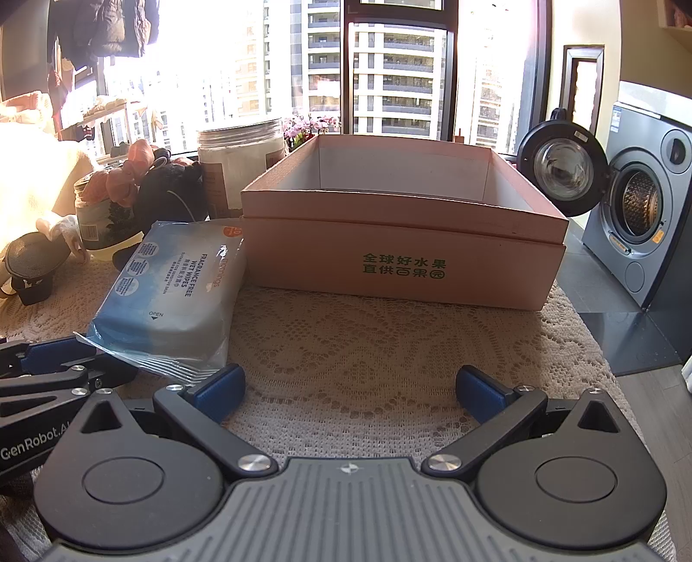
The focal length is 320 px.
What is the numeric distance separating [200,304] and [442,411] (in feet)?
0.425

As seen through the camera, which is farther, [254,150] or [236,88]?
[236,88]

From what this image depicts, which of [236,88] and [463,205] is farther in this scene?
[236,88]

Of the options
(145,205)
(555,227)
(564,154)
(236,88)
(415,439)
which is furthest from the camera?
(236,88)

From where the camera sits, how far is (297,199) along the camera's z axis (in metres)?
0.169

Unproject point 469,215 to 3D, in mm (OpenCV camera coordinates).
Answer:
(63, -40, 159)

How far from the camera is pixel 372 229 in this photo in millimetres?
170

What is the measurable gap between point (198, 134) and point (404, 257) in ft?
0.598

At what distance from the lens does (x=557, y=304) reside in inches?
7.64

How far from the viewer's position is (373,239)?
0.174m

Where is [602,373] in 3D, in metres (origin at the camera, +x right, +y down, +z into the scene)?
(0.147, 0.048, 0.142)

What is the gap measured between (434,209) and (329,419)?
11.4cm

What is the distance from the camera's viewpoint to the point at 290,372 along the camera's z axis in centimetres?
15.4

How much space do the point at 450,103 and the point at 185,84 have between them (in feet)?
5.992

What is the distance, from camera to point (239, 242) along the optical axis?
0.635 ft

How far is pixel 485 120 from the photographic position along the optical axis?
5.957 ft

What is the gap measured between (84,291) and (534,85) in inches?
94.25

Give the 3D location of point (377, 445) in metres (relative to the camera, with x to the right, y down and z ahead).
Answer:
(0.011, 0.063, 0.122)

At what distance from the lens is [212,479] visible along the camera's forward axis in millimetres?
49

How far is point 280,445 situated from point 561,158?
161.7cm

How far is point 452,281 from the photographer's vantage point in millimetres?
184

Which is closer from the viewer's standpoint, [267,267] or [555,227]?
[555,227]

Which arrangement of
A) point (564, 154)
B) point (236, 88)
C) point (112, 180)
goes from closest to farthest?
1. point (112, 180)
2. point (564, 154)
3. point (236, 88)
